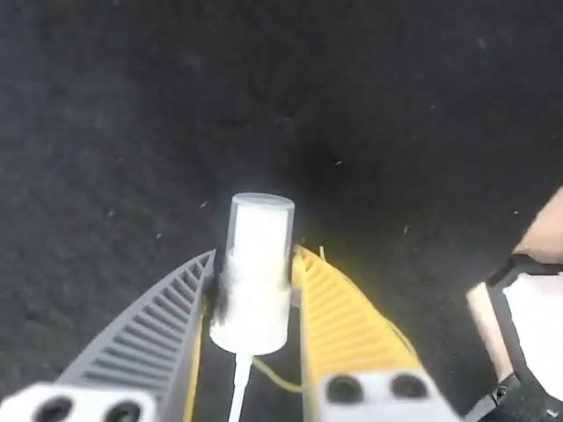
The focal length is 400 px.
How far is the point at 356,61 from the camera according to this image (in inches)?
4.65

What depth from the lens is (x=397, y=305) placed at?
0.153 m

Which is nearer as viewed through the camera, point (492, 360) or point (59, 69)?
point (59, 69)

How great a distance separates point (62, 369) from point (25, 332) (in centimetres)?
2.2

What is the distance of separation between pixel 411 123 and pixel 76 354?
0.156 metres

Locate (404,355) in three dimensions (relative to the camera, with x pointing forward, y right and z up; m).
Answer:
(0.086, 0.028, -0.032)

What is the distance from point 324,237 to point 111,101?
0.271 ft

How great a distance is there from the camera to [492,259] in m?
0.145

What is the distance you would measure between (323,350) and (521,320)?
0.346ft

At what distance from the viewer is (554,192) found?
13.4cm

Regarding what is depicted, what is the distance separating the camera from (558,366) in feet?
0.508

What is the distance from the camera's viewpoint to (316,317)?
0.102 m

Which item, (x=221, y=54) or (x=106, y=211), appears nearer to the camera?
(x=221, y=54)

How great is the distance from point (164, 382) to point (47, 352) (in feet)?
0.369

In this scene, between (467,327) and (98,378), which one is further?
(467,327)

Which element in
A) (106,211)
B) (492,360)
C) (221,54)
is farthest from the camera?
(492,360)

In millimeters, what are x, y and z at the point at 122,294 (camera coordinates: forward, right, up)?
(152, -56, -34)

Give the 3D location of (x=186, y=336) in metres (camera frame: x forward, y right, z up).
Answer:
(0.094, -0.020, -0.031)

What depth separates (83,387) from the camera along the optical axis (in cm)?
7.7

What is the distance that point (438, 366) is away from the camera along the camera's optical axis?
167mm

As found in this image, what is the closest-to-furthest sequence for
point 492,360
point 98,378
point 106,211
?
point 98,378, point 106,211, point 492,360

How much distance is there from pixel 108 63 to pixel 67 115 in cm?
2.2

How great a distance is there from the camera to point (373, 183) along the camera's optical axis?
133 mm
